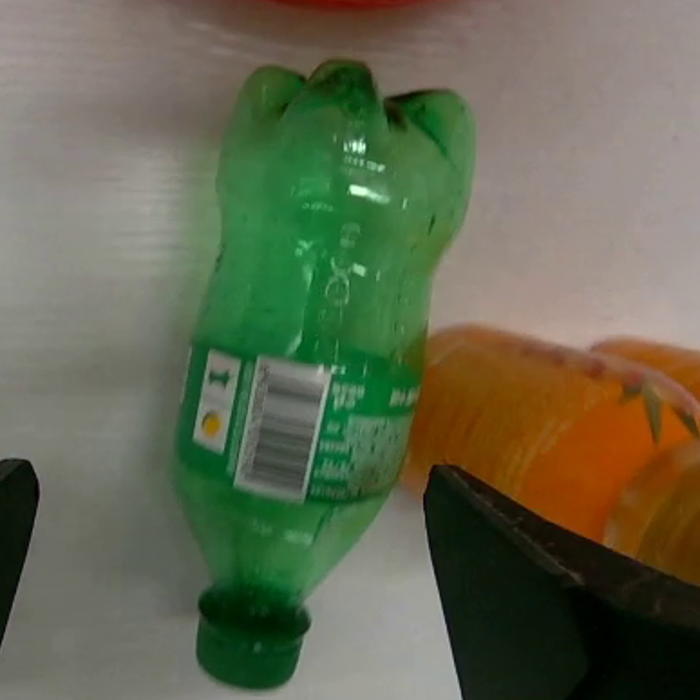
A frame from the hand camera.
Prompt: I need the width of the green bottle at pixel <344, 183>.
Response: 2.2 inches.

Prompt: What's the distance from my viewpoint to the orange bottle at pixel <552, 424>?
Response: 6.4 inches.

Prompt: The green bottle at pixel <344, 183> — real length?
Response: 6.2 inches.

